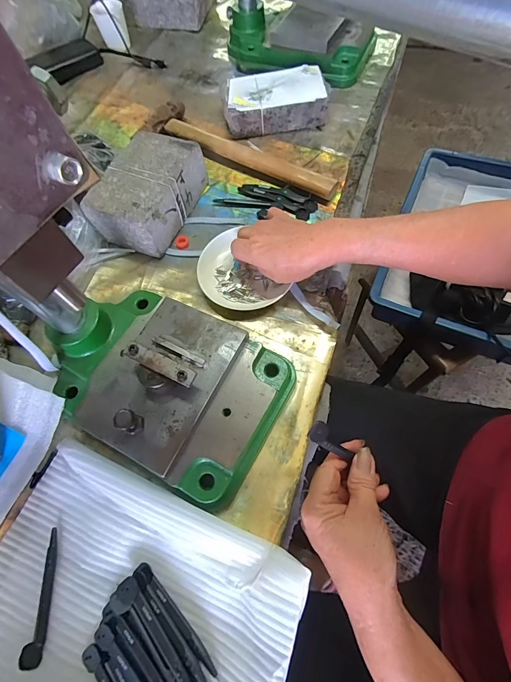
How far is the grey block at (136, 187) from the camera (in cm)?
44.6
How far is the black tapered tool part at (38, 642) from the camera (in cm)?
29.2
